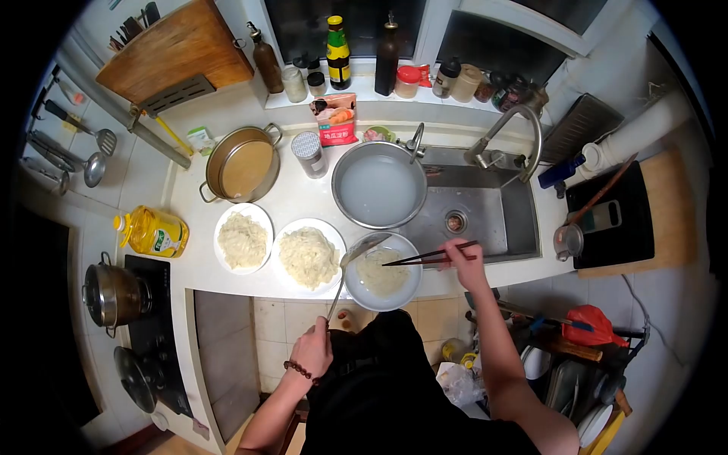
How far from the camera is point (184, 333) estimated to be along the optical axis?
0.635 metres

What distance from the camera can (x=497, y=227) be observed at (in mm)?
978

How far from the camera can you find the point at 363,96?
0.666 metres

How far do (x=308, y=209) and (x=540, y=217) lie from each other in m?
0.896

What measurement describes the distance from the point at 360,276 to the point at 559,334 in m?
0.789

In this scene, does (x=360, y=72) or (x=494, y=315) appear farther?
(x=360, y=72)

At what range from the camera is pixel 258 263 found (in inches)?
26.74

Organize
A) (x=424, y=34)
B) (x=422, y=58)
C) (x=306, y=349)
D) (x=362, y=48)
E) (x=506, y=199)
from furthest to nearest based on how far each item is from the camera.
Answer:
(x=506, y=199) → (x=362, y=48) → (x=422, y=58) → (x=424, y=34) → (x=306, y=349)

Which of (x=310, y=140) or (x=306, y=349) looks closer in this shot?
(x=306, y=349)

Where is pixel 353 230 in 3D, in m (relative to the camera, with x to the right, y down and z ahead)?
(-0.052, 0.026, 0.735)

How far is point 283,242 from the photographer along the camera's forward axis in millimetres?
680

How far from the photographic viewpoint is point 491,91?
0.626 metres

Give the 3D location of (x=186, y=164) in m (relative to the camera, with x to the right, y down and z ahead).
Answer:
(-0.796, -0.252, 0.758)

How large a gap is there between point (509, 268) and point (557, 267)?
0.844ft

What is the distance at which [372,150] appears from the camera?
661 millimetres

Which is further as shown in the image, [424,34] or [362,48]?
[362,48]

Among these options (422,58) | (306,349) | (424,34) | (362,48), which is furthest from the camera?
(362,48)

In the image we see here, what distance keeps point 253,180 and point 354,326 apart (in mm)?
1053

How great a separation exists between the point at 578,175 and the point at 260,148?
4.291 feet

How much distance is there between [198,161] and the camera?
76.9 cm

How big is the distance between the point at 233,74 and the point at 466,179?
985 millimetres

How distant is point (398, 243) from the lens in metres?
0.705

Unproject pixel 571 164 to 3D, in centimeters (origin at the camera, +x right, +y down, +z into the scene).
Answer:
(73.4, -21.1, 59.1)
